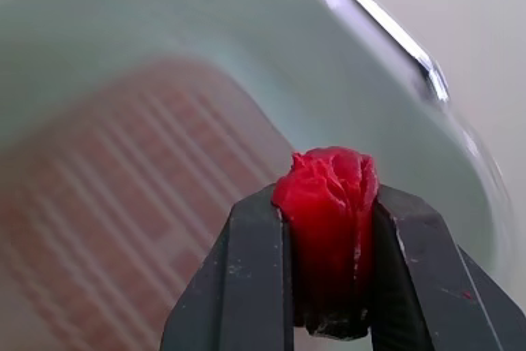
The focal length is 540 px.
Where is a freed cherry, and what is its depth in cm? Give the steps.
Location: (325, 191)
Endpoints: (316, 335), (328, 148)
Size in the image = √((328 − 316)² + (335 − 148)²) = 187 px
Real size ≈ 2.9 cm
Depth = focal length × real size ÷ size in the image = 540 × 2.9 ÷ 187 = 8.4 cm
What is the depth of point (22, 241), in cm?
18.1
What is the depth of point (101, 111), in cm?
20.4
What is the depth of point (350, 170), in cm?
8.1
